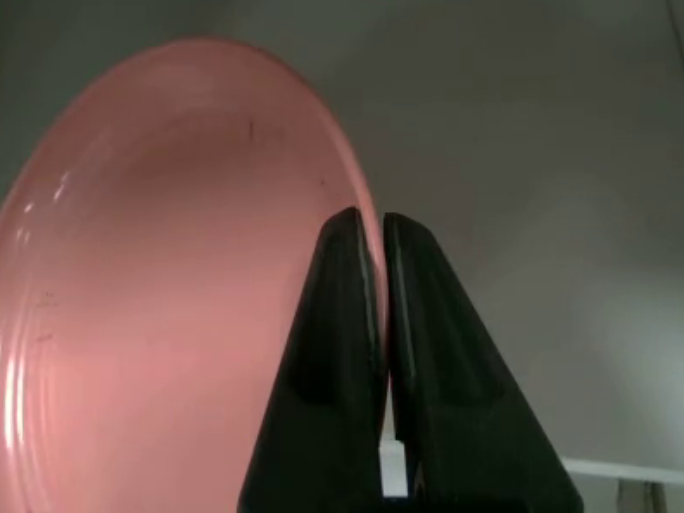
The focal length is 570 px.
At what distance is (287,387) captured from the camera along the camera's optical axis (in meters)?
0.081

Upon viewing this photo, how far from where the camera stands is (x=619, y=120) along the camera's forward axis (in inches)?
12.05

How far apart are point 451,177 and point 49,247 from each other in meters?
0.206

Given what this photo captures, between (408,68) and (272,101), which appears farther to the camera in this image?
(408,68)

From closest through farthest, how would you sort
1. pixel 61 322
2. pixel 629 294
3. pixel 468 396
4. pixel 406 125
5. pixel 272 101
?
pixel 468 396, pixel 272 101, pixel 61 322, pixel 629 294, pixel 406 125

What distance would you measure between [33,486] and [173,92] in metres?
0.128

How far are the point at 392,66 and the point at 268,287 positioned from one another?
275 mm

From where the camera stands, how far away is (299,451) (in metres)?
0.071

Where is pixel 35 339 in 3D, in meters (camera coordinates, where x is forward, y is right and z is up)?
(0.183, -0.101, -0.027)

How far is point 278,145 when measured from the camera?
141mm

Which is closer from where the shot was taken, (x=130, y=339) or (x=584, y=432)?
(x=130, y=339)

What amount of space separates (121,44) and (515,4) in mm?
319

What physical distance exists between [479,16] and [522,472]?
37.8cm

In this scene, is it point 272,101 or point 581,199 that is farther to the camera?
point 581,199

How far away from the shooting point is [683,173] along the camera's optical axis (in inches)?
10.93

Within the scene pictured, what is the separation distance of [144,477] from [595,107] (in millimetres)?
293

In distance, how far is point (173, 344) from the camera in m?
0.160

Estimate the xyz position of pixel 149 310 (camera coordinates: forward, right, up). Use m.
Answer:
(0.166, -0.057, -0.016)

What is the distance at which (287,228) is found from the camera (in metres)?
0.139

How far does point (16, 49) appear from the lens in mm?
497

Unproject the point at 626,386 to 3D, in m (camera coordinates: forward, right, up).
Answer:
(0.228, 0.115, -0.052)

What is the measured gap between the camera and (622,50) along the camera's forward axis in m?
0.337

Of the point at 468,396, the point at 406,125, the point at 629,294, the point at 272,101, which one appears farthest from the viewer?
the point at 406,125
